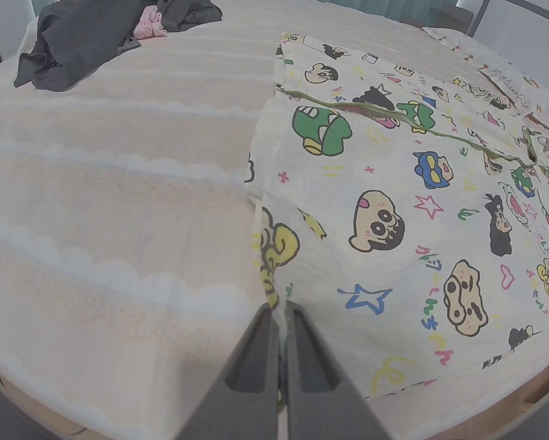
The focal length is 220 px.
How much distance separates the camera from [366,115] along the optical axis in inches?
7.61

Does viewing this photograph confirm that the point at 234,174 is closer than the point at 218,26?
Yes

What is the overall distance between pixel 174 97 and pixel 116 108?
0.199 ft

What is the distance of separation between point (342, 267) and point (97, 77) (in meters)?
0.355

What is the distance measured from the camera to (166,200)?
129 mm

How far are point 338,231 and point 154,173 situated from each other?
0.412ft

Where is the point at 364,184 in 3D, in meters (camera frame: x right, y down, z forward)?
(0.064, -0.024, 0.150)

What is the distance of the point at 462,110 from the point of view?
265 mm

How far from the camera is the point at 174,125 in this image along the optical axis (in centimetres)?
16.7

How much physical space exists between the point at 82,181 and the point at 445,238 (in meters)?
0.260

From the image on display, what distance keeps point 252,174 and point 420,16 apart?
6.392ft

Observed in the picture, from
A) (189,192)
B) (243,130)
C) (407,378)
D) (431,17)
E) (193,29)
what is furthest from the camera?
(431,17)

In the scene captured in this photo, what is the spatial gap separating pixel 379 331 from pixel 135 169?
17.7 centimetres

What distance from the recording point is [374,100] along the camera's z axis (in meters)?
0.204

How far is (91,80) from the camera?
20.3 cm

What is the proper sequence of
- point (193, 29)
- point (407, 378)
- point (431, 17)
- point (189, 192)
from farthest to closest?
1. point (431, 17)
2. point (193, 29)
3. point (189, 192)
4. point (407, 378)

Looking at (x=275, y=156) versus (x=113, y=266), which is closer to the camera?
(x=113, y=266)

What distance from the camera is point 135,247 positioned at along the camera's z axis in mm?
111

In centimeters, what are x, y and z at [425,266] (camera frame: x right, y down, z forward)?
(9.1, 3.1, 11.9)

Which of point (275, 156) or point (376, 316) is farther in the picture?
point (275, 156)

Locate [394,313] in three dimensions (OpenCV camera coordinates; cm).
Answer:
(6.0, 4.9, 10.1)

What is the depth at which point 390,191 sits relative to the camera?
0.150 metres

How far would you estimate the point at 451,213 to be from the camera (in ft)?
0.473
